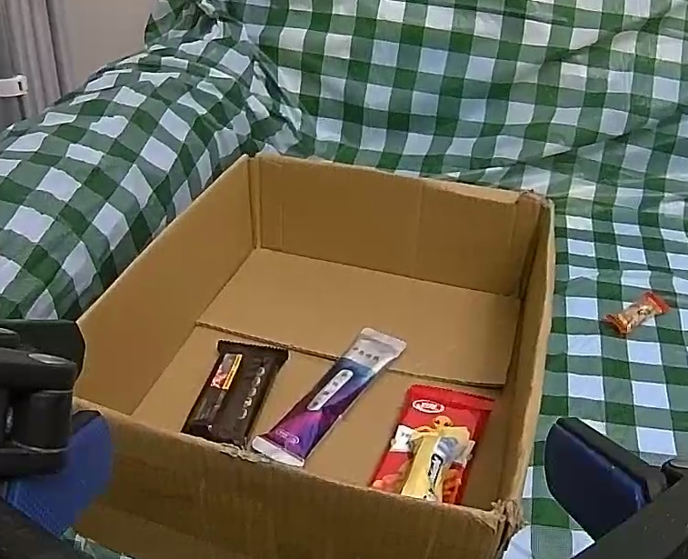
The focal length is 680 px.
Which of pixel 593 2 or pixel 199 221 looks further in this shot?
pixel 593 2

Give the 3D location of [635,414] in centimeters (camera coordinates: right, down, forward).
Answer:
(24.4, 11.4, 52.7)

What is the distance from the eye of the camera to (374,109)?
86.0cm

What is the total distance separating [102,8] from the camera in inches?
43.98

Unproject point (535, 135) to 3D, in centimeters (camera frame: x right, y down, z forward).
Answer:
(23.6, -17.5, 80.0)

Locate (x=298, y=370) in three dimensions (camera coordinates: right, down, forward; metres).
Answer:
(-0.036, 0.072, 0.536)

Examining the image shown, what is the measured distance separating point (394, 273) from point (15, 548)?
587 mm

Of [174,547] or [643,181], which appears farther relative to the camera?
[643,181]

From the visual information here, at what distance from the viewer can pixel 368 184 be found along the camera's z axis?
609 mm

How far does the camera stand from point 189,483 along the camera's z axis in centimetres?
35.1

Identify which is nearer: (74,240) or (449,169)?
(74,240)

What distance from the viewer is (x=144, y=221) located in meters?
0.60

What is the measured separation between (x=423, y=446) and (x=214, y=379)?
0.17 meters

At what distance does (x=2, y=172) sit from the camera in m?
0.51

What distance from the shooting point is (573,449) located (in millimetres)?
119

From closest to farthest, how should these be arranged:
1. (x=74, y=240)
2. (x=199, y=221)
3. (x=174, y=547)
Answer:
(x=174, y=547) → (x=74, y=240) → (x=199, y=221)

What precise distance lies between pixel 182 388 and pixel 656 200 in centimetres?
61.5

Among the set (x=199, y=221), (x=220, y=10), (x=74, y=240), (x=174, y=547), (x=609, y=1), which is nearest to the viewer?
(x=174, y=547)

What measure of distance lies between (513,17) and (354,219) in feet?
1.21

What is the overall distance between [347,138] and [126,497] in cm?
61.5

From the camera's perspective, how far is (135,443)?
34.8cm

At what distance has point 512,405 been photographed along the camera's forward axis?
468 millimetres

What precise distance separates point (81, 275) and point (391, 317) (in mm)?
264
